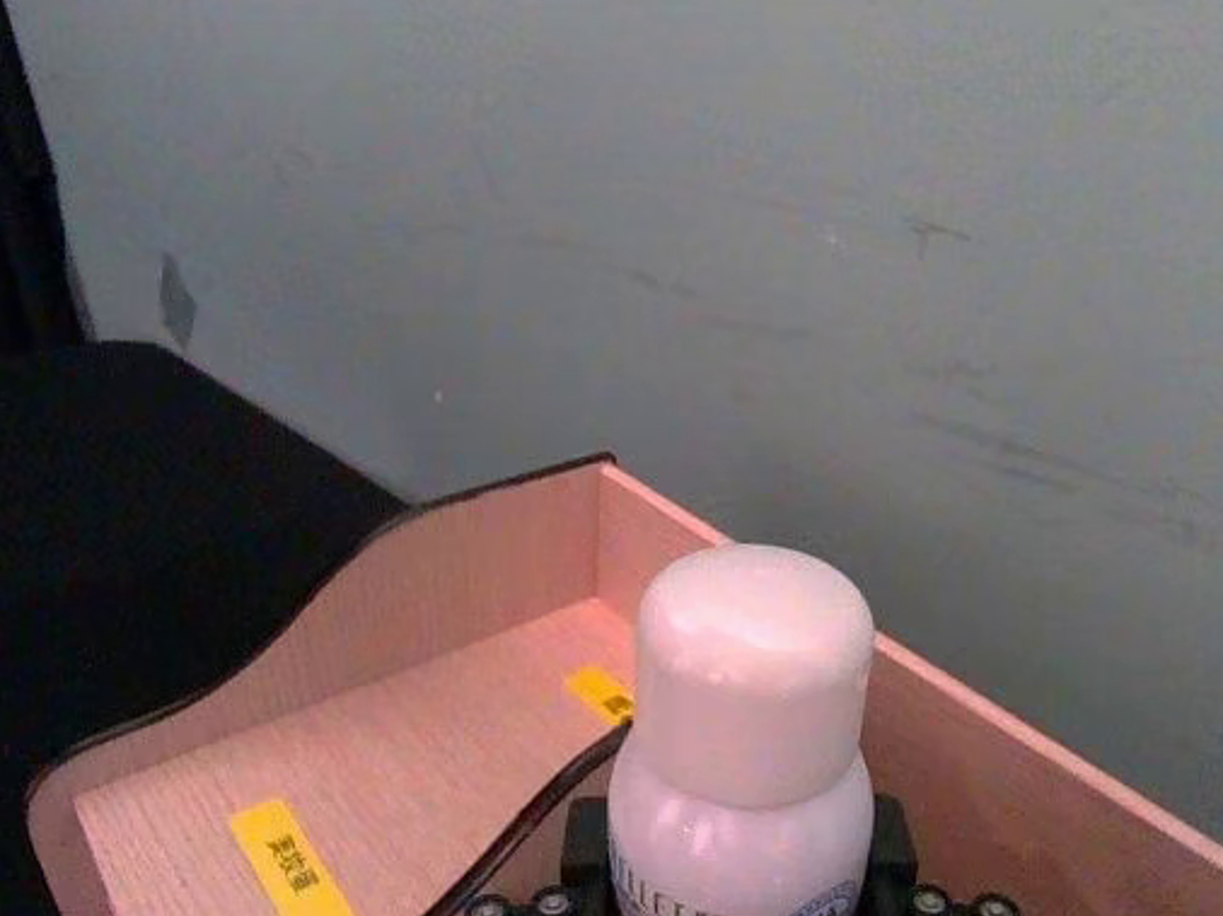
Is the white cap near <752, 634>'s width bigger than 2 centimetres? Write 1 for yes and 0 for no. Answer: 1
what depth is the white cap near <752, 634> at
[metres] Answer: 0.12 metres
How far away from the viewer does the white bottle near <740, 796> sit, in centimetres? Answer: 13 centimetres
